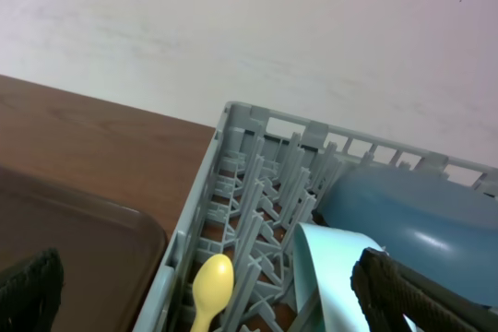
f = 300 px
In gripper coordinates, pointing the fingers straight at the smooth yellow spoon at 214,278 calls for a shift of 0.7 cm right and 11.5 cm down.
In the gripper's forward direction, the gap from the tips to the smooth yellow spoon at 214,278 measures 11.2 cm.
